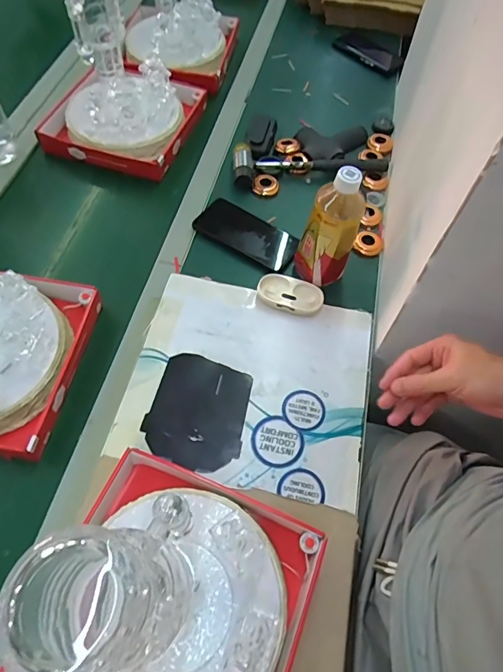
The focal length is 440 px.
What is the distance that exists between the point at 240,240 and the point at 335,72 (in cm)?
46.3

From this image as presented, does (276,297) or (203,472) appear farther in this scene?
(276,297)

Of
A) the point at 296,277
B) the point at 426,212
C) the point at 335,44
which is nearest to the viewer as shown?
the point at 426,212

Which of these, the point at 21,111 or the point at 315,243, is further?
the point at 21,111

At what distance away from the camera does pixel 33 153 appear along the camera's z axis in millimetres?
765

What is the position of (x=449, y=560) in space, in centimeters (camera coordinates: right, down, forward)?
(16.3, 18.5, 36.6)

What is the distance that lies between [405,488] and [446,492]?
0.144 feet

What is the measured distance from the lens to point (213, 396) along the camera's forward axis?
1.834 ft

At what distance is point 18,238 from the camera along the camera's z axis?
83.6 cm

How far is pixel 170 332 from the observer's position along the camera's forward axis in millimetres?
595

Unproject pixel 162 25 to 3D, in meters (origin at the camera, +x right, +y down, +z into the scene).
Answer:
(-0.155, -0.541, 0.776)

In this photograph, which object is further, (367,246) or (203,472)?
(367,246)

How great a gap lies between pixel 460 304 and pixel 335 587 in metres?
0.329

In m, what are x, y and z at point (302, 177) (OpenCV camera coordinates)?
(0.087, -0.267, 0.748)

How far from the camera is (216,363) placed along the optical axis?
0.578m

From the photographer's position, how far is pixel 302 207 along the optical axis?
2.302 feet

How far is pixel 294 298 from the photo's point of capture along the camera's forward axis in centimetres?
61.2

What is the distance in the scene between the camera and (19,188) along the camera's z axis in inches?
31.21

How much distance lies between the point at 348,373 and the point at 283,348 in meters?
0.092

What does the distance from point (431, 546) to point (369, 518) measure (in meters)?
0.097

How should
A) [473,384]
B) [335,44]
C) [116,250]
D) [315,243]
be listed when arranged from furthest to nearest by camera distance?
1. [335,44]
2. [116,250]
3. [315,243]
4. [473,384]

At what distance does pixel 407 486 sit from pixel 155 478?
0.923 ft

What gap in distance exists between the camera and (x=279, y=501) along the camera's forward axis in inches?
19.40
